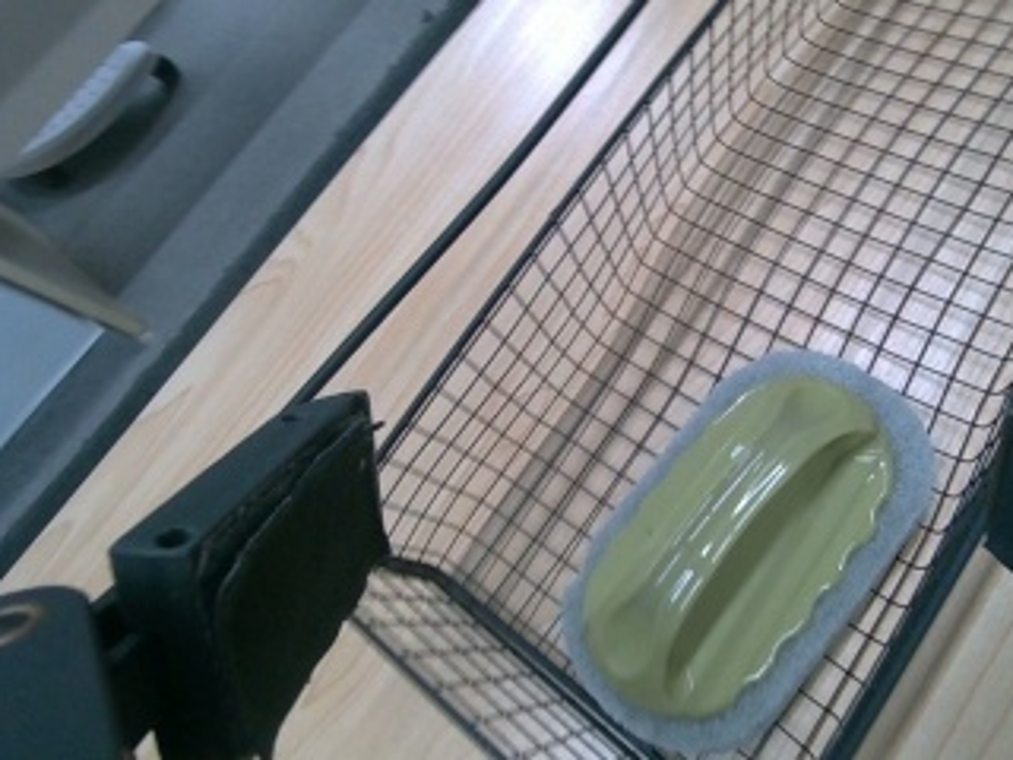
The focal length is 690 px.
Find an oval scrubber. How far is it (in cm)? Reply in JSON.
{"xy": [745, 546], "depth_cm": 19.7}
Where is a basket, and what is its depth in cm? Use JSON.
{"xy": [875, 188], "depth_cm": 27.9}
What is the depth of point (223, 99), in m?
1.45
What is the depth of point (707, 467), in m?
0.21
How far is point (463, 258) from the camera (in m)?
0.33
